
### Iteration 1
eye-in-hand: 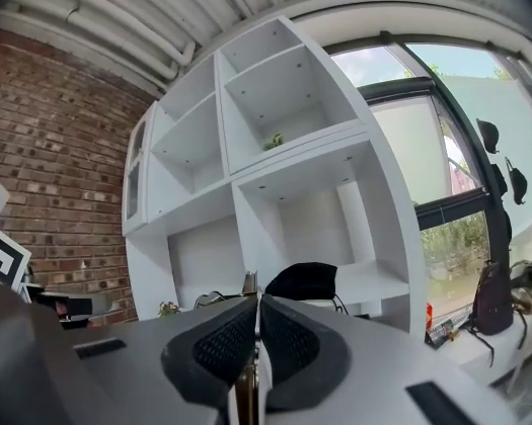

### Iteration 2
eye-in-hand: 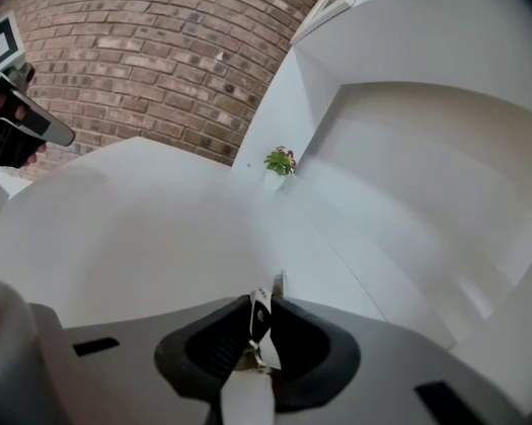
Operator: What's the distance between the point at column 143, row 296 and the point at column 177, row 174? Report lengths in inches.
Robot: 11 inches.
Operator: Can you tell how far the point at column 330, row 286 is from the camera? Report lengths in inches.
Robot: 9 inches.
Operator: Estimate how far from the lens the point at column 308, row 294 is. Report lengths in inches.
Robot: 7 inches.
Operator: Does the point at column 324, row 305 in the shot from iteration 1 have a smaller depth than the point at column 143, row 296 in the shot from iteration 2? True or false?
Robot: False.
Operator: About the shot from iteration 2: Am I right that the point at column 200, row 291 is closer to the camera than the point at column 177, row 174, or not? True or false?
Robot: True.
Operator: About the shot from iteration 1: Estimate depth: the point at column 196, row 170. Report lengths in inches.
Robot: 29 inches.
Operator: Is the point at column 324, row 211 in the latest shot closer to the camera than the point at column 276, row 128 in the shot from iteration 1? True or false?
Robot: True.
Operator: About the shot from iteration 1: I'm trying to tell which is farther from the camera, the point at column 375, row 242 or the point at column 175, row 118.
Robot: The point at column 175, row 118.
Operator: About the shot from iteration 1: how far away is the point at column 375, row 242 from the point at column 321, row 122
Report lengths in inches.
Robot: 17 inches.
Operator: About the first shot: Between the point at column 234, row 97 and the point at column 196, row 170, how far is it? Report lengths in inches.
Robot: 17 inches.
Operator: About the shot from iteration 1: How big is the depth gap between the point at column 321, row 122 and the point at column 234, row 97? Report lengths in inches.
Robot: 3 inches.
